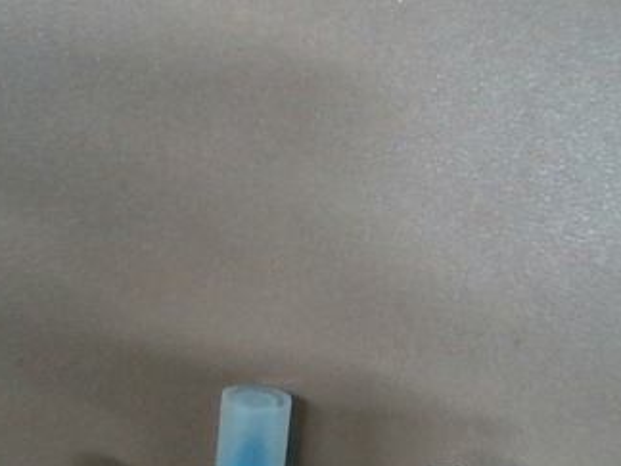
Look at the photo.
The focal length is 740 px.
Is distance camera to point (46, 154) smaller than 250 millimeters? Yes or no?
yes

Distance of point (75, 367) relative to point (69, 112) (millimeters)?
about 57 millimeters

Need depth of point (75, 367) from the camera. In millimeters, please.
about 165 millimeters

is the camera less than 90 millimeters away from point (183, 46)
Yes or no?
no

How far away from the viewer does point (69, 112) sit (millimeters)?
about 157 millimeters

